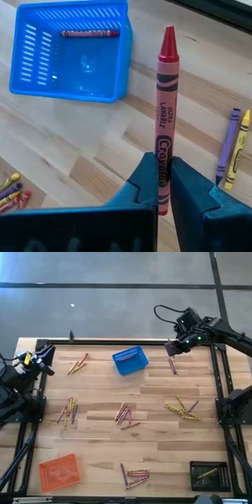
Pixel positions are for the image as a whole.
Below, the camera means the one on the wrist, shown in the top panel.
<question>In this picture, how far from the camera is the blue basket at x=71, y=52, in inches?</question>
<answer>That's 12.9 in.</answer>
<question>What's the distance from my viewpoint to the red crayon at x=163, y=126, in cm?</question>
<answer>Roughly 9.2 cm from the viewpoint.</answer>
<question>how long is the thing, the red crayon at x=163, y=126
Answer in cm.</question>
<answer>It's 8.0 cm long.</answer>
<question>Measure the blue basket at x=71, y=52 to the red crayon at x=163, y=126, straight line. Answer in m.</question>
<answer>I get 0.284 m.</answer>
